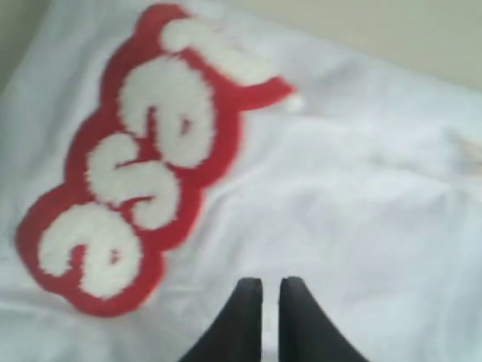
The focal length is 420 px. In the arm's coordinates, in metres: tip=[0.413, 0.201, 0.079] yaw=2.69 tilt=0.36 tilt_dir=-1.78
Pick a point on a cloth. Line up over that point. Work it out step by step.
Cloth: pixel (348, 193)
Spot straight below the gripper: (281, 253)
Error right in the image ≈ 0.033 m
Error up in the image ≈ 0.029 m
Image right, in the arm's axes = (cos(yaw), sin(yaw)) = (cos(2.69), sin(2.69)) = (-0.900, 0.436)
Image up, in the arm's axes = (-sin(yaw), cos(yaw)) = (-0.436, -0.900)
Move = error right × image right + error up × image up = 0.033 × (-0.900, 0.436) + 0.029 × (-0.436, -0.900) = (-0.042, -0.012) m
Target = tip + move = (0.413, 0.201) + (-0.042, -0.012) = (0.371, 0.189) m
Distance to move = √((-0.042)² + (-0.012)²) = 0.044 m
Already lined up (within 0.02 m)? 0.044 ≥ 0.02, so no
